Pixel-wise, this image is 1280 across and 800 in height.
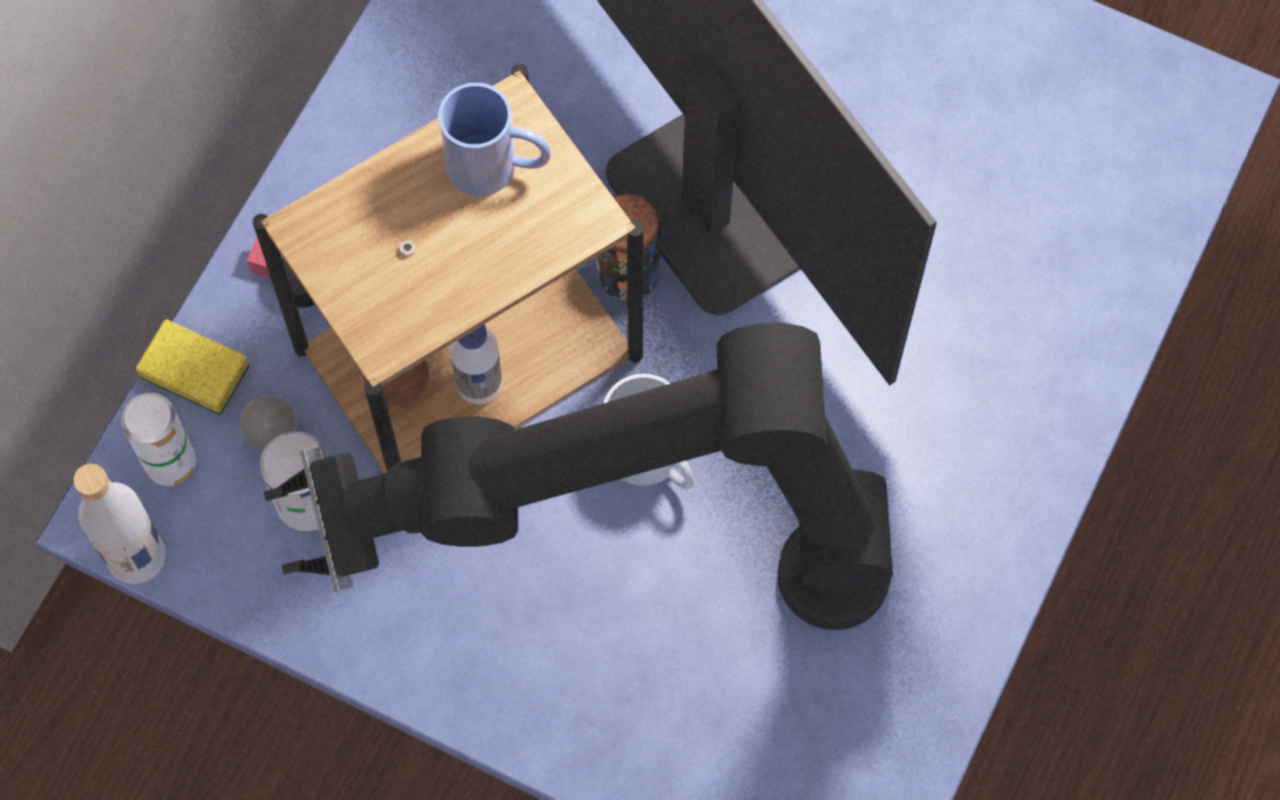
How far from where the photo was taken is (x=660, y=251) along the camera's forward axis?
8.737ft

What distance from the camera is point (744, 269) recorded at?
2654 mm

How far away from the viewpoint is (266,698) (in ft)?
10.622

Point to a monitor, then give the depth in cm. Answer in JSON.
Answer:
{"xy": [769, 174], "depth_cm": 246.8}

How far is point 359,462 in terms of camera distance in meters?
2.584

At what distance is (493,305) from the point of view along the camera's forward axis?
231.0 cm

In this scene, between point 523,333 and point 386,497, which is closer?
point 386,497

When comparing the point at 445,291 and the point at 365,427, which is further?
the point at 365,427

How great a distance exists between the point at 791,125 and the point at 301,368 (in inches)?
24.22

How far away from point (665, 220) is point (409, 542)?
0.443 meters

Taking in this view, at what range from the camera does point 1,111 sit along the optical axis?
2565 millimetres

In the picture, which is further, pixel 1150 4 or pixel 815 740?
pixel 1150 4

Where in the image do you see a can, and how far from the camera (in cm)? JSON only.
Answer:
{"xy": [158, 439], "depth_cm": 245.3}

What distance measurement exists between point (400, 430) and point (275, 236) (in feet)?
1.063

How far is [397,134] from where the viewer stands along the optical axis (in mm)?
2722

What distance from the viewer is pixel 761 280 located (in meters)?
2.649

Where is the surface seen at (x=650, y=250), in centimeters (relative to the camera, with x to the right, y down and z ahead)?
(1.1, -15.2, 255.1)

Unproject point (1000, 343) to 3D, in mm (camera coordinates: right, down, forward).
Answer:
(378, -59, 2634)

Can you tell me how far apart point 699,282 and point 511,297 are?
0.382 meters
